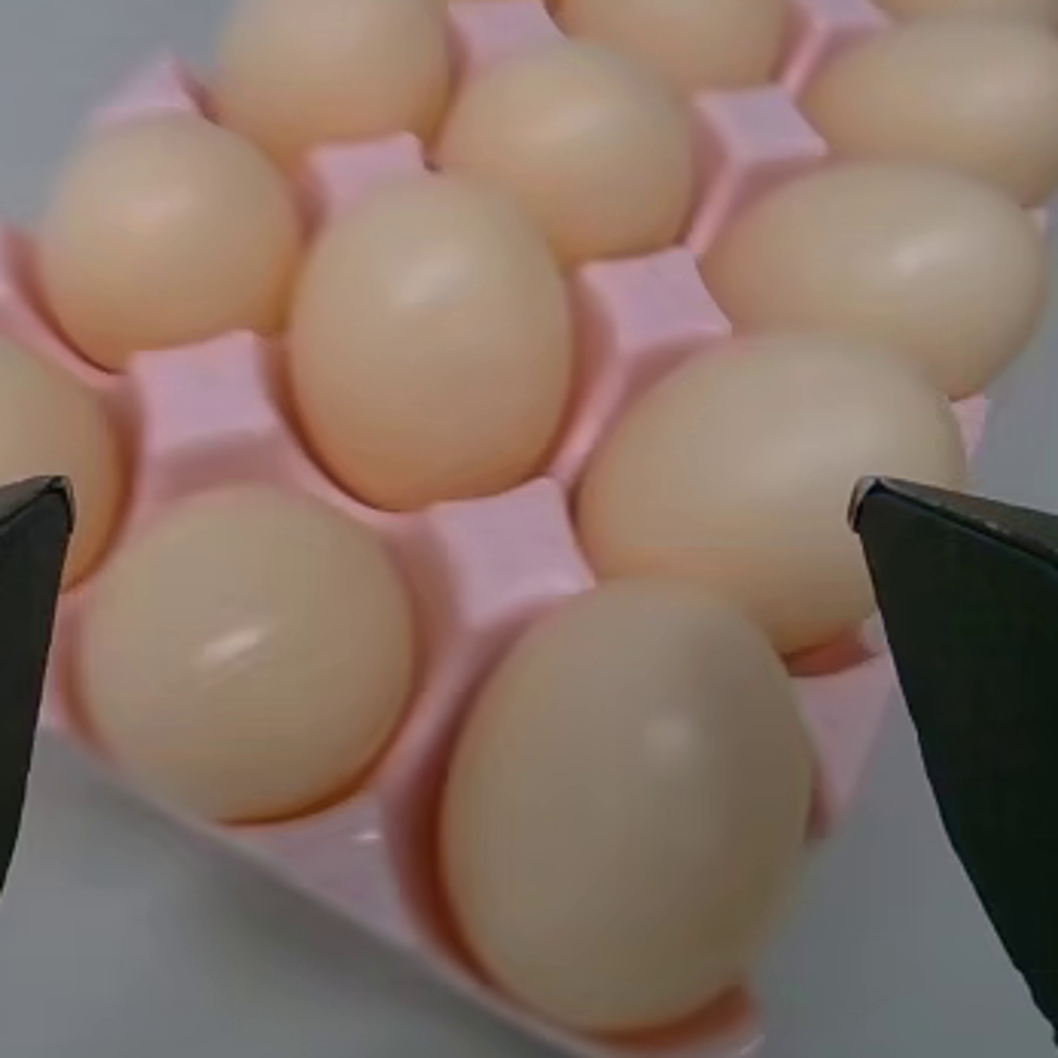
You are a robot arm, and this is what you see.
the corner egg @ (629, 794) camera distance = 11.4 centimeters
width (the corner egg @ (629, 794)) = 3.5 centimeters
